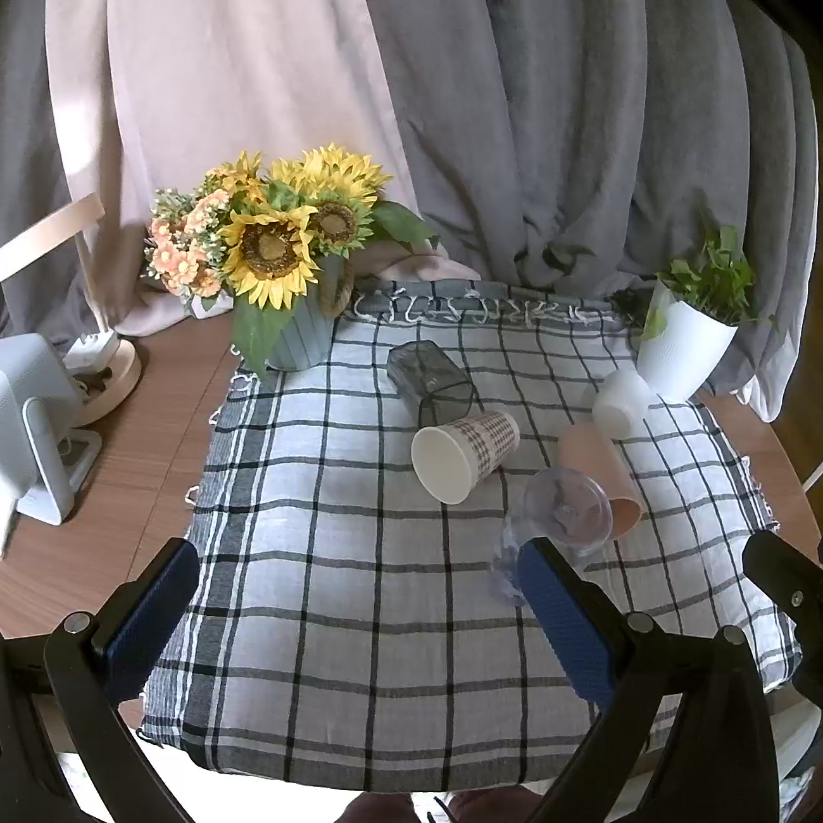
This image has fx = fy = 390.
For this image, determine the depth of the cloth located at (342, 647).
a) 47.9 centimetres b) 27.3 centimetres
b) 27.3 centimetres

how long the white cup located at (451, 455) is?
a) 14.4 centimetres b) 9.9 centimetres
b) 9.9 centimetres

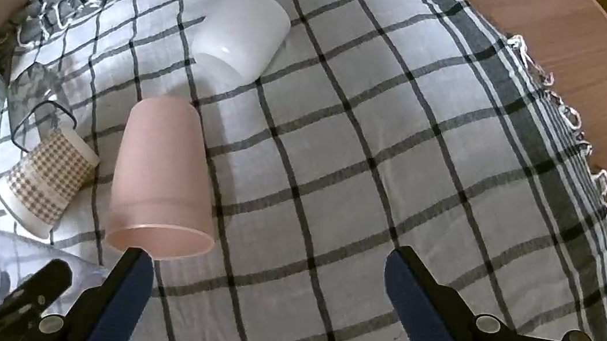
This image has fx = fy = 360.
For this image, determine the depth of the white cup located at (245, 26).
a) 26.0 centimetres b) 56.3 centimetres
a) 26.0 centimetres

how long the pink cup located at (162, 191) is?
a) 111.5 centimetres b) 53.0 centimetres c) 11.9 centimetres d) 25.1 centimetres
c) 11.9 centimetres

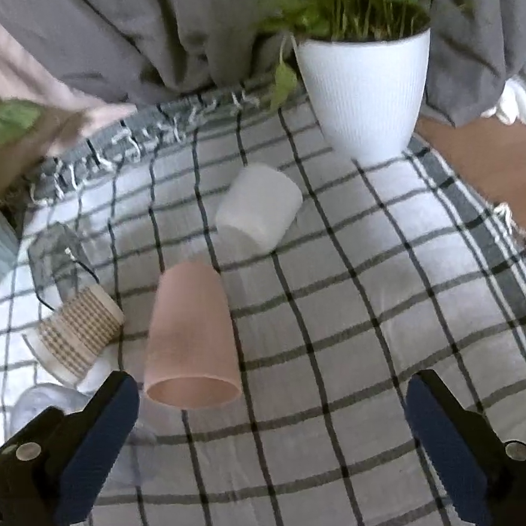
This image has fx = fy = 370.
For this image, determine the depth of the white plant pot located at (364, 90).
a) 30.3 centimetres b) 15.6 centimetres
a) 30.3 centimetres

